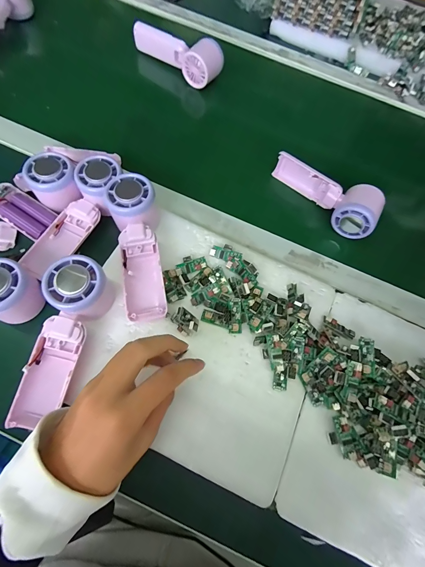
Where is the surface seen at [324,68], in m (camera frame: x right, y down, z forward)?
(0.222, -0.425, 0.555)

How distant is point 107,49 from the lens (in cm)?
80.3

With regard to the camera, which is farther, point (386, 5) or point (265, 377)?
point (386, 5)

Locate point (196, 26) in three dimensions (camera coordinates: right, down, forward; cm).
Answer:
(-3.2, -52.1, 56.8)

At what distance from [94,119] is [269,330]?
91.8 cm

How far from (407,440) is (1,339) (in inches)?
19.41

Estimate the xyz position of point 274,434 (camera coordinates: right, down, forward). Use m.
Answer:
(0.064, 0.156, 0.288)

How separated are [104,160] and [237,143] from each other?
1.744 feet

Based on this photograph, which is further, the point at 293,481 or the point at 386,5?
the point at 386,5

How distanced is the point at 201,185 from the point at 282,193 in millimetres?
237

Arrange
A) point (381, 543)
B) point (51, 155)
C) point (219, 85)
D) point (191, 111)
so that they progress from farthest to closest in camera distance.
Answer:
point (219, 85)
point (191, 111)
point (51, 155)
point (381, 543)

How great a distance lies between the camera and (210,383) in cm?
29.7

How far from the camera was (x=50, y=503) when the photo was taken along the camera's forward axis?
191 mm

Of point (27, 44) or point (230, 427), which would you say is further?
point (27, 44)

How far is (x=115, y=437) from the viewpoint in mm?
192

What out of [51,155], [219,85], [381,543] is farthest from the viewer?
[219,85]

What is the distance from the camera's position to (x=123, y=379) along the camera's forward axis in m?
0.211

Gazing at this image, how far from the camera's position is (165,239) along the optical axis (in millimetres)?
359

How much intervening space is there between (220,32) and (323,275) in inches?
21.81

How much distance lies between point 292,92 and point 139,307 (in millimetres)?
707

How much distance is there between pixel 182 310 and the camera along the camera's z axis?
0.289 m

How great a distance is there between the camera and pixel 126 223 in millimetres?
321

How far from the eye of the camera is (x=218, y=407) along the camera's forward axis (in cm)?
29.2
